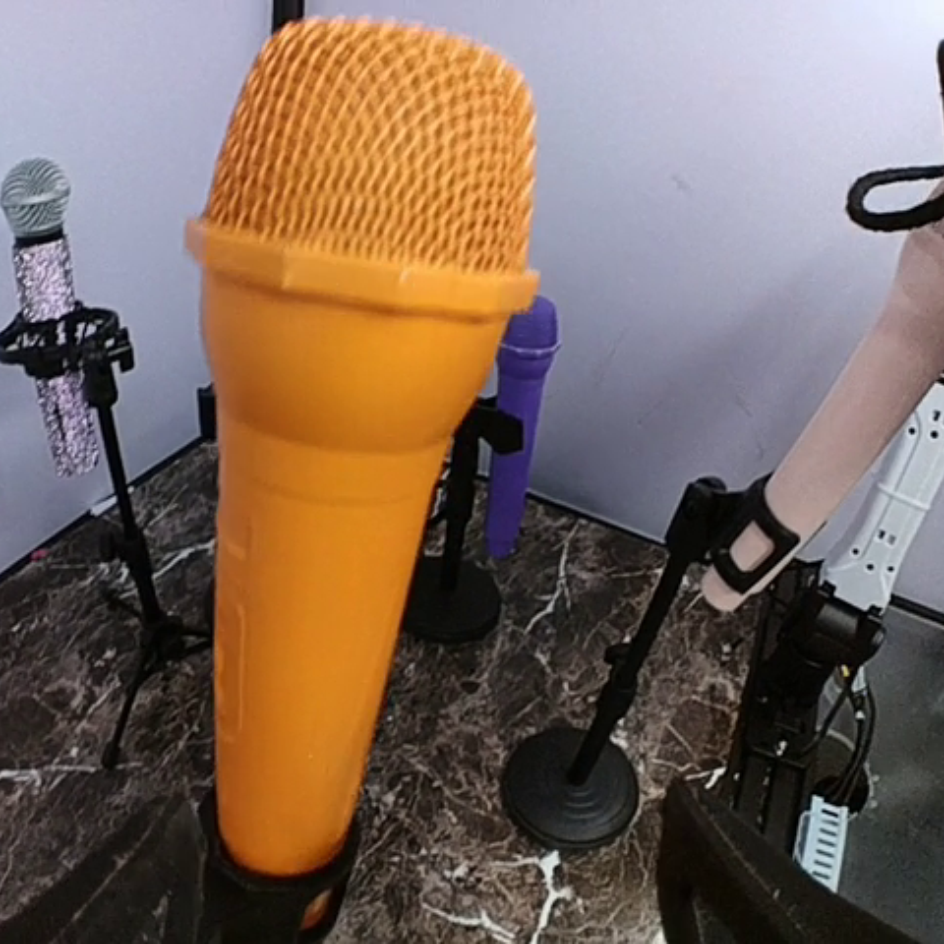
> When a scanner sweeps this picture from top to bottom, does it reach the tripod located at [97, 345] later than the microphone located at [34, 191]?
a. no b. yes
b
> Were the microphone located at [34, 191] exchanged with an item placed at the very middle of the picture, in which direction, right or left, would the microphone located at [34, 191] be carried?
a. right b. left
a
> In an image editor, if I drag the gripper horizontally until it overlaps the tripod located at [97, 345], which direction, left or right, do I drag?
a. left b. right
a
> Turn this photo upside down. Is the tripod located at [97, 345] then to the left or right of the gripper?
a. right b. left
a
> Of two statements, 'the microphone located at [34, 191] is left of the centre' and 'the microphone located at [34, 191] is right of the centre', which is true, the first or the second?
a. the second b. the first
b
